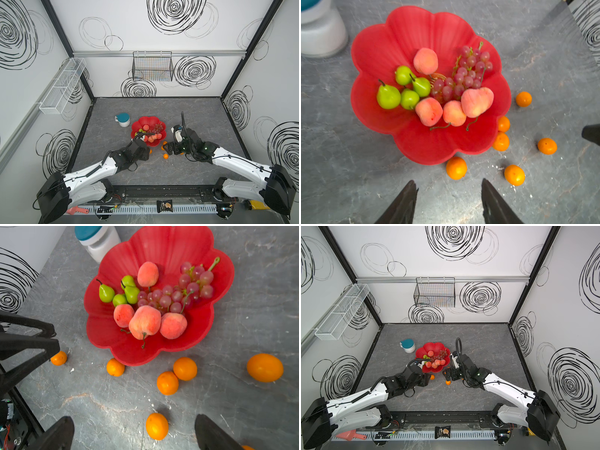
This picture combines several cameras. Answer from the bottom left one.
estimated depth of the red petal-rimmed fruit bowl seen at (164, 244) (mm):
258
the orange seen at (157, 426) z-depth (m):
0.183
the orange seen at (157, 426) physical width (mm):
32
